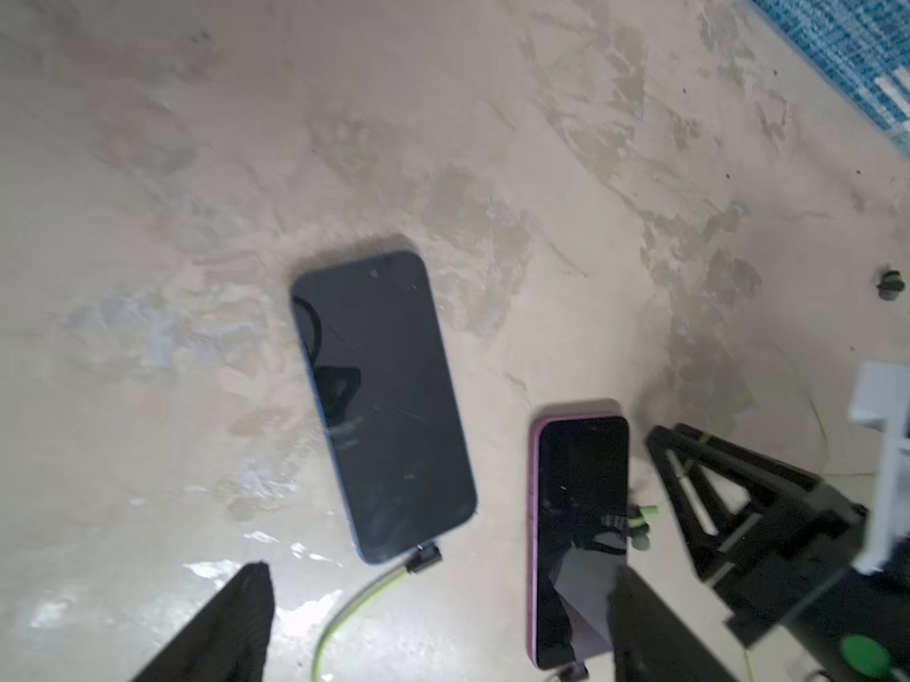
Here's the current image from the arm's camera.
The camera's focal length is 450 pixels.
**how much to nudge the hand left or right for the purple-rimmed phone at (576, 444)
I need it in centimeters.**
right: 8.0

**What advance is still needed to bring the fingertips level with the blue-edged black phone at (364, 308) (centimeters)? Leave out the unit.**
14.3

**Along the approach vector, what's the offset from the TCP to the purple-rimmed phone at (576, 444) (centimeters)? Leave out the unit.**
15.5

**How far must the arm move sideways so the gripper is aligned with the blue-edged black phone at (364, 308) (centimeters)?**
left: 4.2

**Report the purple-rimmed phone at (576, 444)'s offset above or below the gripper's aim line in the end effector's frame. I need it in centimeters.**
down: 9.2

